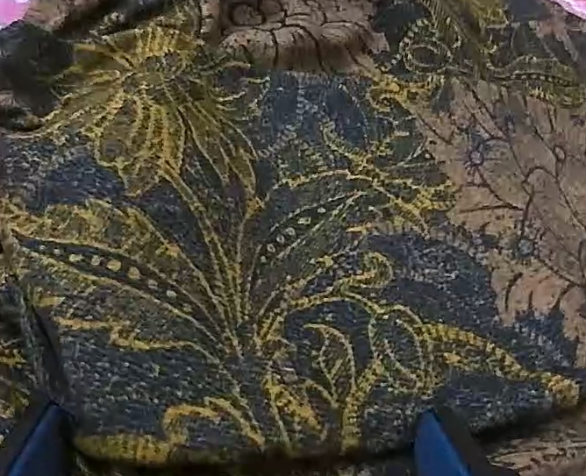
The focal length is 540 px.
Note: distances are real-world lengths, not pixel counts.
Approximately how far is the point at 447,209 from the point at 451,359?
0.055 meters

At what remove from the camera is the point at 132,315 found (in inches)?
4.31

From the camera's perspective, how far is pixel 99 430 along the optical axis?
0.312ft

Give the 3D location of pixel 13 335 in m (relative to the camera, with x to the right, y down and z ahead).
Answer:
(-0.062, 0.021, 0.107)

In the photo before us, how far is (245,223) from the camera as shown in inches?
5.52

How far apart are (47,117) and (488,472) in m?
0.150

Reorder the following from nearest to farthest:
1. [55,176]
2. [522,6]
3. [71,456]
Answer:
[71,456], [55,176], [522,6]

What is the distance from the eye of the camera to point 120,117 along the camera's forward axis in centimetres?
13.9

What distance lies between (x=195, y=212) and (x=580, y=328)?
115 mm

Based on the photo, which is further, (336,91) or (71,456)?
(336,91)

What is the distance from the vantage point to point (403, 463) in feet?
0.374

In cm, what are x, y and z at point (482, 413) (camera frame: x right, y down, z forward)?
(4.7, 4.2, 12.1)

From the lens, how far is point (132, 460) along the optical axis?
9.5 centimetres

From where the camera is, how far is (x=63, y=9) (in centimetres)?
17.2

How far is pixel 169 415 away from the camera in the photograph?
100 millimetres

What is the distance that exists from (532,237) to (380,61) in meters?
0.093

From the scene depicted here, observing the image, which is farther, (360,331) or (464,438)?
(360,331)

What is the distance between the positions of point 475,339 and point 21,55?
16.2 cm

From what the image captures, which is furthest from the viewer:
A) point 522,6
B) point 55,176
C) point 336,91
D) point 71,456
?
point 522,6

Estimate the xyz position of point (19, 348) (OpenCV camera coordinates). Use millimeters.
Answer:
(-60, 24, 106)

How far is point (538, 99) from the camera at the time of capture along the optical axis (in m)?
0.221

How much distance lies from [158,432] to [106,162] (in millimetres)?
69

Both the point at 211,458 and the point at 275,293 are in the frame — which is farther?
the point at 275,293
